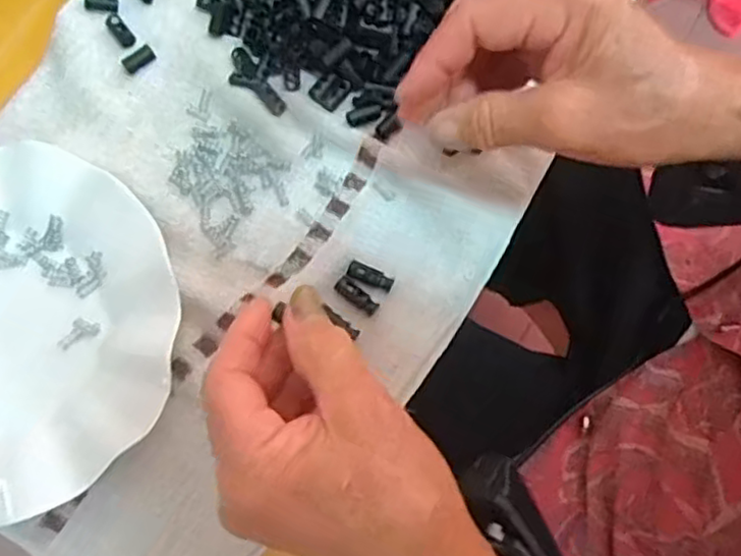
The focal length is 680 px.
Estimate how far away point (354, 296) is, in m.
0.346
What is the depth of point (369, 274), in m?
0.349
